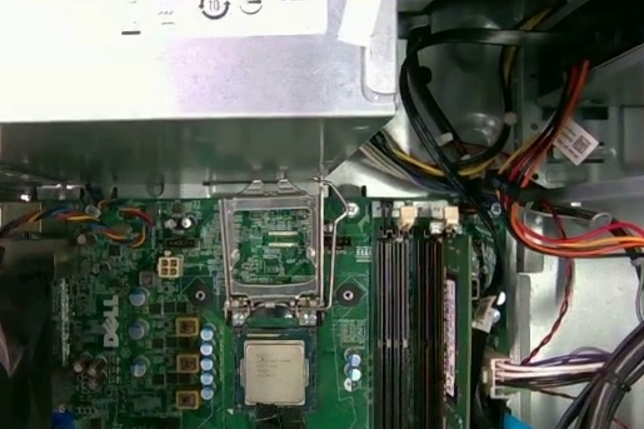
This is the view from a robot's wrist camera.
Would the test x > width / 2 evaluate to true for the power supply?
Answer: no
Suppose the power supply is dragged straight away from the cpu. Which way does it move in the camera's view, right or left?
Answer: left
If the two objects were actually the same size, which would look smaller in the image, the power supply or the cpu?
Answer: the cpu
